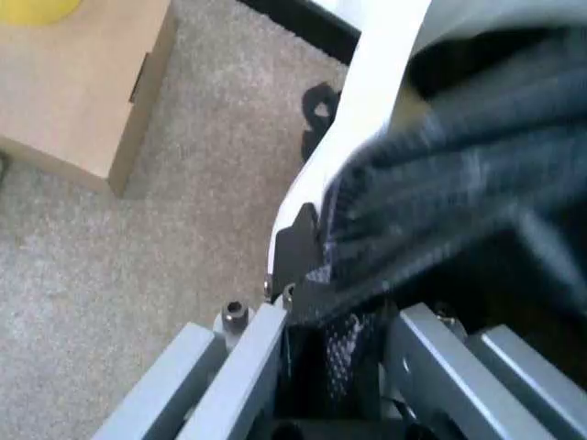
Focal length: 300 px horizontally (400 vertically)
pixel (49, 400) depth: 0.272 m
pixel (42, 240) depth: 0.294 m
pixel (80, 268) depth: 0.302 m
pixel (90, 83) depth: 0.286 m
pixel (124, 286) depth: 0.316 m
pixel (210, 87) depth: 0.397 m
